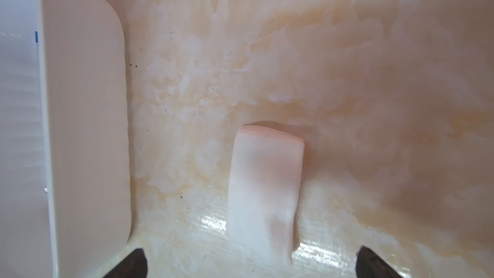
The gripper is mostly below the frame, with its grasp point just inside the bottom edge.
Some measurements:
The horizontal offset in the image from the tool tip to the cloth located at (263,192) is 9 mm to the right.
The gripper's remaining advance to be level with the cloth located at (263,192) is 54 mm.
